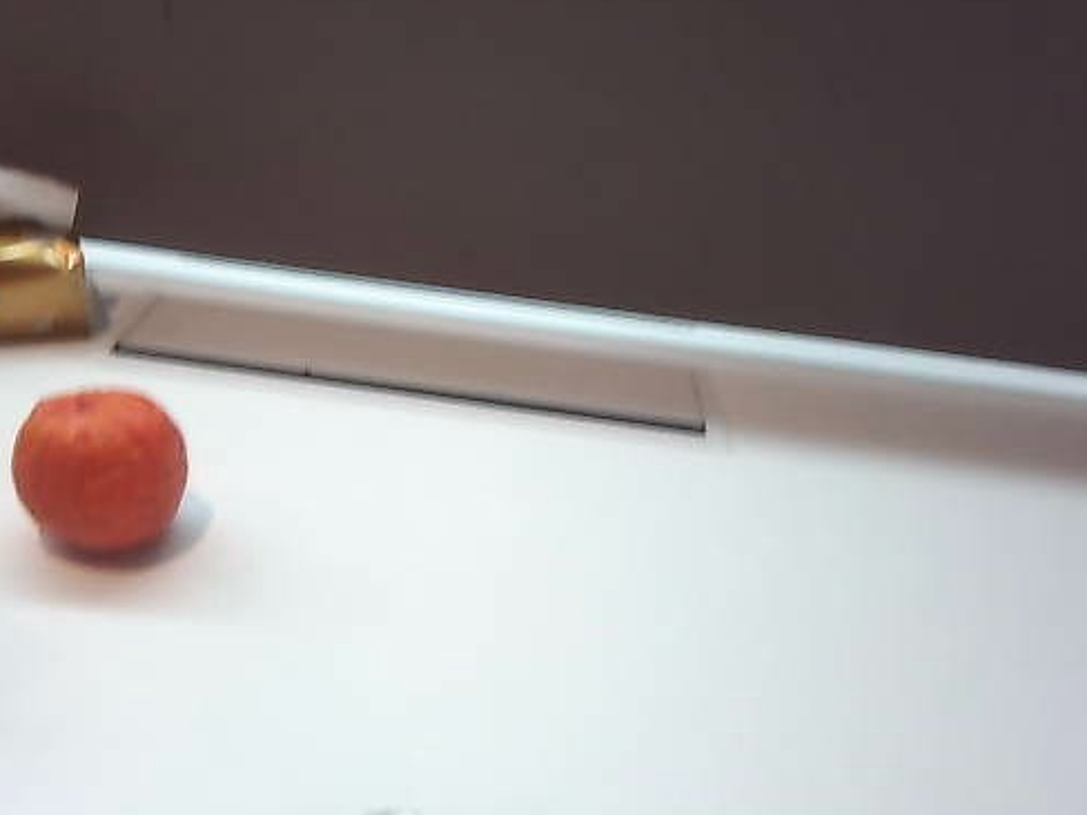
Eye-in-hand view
**What's the minimum gripper opening that fits around the orange @ (101,459), in centimeters?**
The orange @ (101,459) has a width of 7.0 centimetres.

**What distance separates the orange @ (101,459) from the camera, in centimeters?**
The depth of the orange @ (101,459) is 41.8 centimetres.

